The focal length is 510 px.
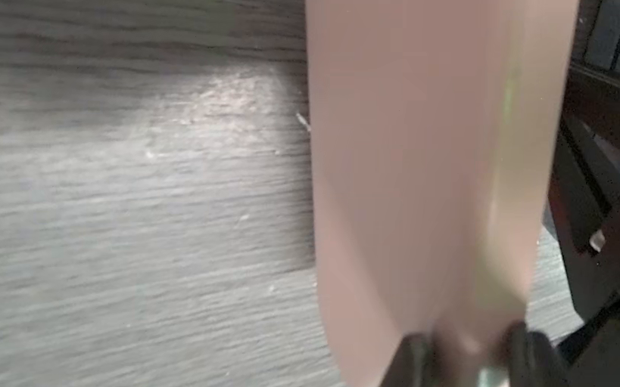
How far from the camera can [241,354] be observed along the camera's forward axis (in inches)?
7.26

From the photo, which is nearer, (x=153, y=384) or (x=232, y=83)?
(x=232, y=83)

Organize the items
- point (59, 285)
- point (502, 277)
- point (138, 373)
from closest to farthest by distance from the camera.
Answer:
point (502, 277)
point (59, 285)
point (138, 373)

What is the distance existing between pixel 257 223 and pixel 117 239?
0.110 feet

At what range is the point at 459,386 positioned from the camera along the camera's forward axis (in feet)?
0.288

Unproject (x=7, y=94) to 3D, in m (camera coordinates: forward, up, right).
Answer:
(0.124, 0.021, -0.059)

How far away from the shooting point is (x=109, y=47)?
12.5cm

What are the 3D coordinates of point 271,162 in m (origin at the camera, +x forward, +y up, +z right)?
(0.153, 0.009, -0.009)

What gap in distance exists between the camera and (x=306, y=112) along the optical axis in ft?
0.484

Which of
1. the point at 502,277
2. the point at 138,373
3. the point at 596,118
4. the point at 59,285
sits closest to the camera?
the point at 502,277

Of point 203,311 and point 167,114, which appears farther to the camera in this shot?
point 203,311

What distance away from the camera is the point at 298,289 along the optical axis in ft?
0.589

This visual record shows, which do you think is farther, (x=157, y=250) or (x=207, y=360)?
(x=207, y=360)

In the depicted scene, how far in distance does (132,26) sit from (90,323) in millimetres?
75

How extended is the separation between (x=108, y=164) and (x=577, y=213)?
0.395 feet

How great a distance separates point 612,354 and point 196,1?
116 mm

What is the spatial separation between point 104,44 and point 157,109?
18 mm

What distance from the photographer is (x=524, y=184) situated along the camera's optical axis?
7.2cm

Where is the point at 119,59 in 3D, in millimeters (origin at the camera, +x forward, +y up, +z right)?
(127, 29, -40)

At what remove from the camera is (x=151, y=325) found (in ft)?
0.547

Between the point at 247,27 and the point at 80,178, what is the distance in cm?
4.9

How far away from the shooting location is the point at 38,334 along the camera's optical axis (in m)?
0.157

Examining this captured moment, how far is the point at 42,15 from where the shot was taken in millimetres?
118
